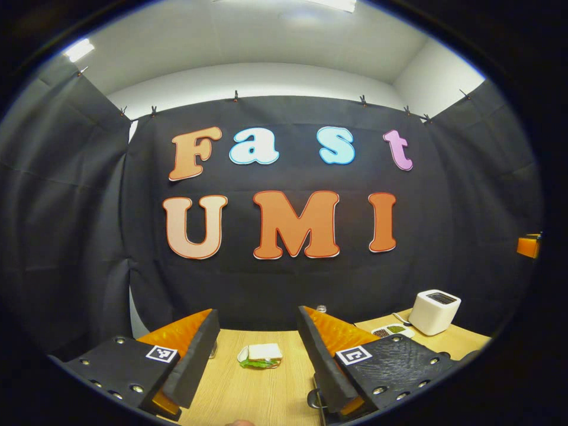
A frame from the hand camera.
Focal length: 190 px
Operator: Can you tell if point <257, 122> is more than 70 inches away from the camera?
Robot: No
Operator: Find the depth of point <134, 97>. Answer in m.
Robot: 0.855 meters
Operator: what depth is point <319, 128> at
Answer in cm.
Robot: 83.0 centimeters
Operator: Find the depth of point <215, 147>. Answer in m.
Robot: 0.811 meters
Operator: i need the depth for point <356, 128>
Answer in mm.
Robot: 825 millimeters
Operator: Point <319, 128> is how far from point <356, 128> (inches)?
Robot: 7.9 inches
